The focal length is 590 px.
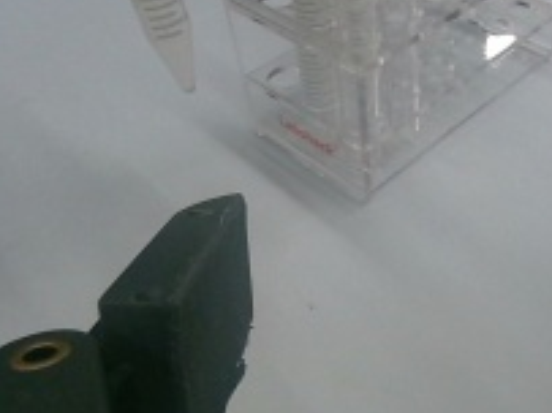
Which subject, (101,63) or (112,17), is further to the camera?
(112,17)

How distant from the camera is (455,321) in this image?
0.705 ft

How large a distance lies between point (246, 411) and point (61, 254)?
0.12 meters

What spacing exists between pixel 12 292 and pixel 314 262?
123 mm

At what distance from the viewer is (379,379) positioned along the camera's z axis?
8.06 inches

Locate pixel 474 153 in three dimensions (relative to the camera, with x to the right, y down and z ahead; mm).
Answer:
(96, -26, 277)

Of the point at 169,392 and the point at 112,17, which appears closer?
the point at 169,392

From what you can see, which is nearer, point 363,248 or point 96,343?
point 96,343

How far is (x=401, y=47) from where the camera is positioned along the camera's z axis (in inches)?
8.86

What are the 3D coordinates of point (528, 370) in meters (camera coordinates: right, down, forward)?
(0.090, 0.059, 0.196)

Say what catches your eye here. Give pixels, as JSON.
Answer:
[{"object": "clear rack", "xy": [401, 91]}]

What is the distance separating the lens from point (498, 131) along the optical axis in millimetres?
284

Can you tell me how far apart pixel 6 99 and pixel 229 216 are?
30.4 cm

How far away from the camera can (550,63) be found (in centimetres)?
31.6

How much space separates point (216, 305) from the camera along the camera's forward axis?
86 millimetres

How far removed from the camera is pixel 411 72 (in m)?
0.25

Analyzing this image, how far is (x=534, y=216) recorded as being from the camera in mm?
245
